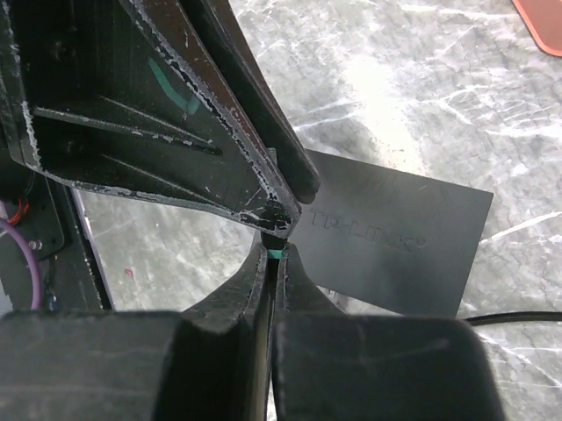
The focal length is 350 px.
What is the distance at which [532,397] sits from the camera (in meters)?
0.241

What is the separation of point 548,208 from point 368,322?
0.896 ft

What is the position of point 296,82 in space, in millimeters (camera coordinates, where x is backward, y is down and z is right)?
(-302, -110, 8)

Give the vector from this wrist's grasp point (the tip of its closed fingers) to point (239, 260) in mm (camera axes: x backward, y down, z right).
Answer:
(-163, 28, -38)

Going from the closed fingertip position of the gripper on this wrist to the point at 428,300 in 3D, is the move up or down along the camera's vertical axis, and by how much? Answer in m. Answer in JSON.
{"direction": "down", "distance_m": 0.045}

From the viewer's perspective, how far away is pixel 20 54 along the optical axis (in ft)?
0.267

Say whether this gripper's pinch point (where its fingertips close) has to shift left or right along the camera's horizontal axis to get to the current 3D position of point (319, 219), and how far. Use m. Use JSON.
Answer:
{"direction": "right", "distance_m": 0.030}

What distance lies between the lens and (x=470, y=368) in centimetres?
3.1

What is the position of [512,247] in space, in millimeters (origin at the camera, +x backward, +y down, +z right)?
(-247, 28, 162)

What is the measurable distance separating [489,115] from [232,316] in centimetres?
26.1

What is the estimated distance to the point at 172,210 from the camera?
13.24 inches

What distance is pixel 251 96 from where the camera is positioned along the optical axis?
103 mm

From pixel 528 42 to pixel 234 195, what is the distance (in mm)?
263

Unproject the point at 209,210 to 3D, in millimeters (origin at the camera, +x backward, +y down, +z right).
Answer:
(-119, 0, -27)

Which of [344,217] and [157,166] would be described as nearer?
[157,166]

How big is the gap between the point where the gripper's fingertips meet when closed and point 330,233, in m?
0.119

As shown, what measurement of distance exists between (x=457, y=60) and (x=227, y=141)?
0.781ft

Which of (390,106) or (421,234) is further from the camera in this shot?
(390,106)

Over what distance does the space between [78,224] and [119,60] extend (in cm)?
33.7

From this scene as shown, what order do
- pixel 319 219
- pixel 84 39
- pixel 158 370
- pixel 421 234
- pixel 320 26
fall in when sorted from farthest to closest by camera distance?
1. pixel 320 26
2. pixel 319 219
3. pixel 421 234
4. pixel 84 39
5. pixel 158 370

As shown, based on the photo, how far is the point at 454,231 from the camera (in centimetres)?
23.6

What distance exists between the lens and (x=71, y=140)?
0.107 metres

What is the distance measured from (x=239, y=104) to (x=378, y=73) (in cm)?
21.8

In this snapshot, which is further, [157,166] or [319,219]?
[319,219]

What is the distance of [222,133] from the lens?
0.100 meters

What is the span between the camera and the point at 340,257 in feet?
0.850

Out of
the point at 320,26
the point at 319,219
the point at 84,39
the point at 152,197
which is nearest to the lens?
the point at 84,39
